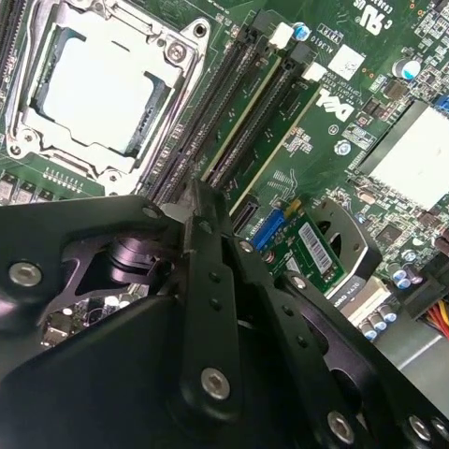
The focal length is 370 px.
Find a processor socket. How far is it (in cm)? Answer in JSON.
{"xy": [107, 86], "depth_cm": 17.0}
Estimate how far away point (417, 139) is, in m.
0.180
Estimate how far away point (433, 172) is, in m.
0.188
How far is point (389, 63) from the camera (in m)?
0.171
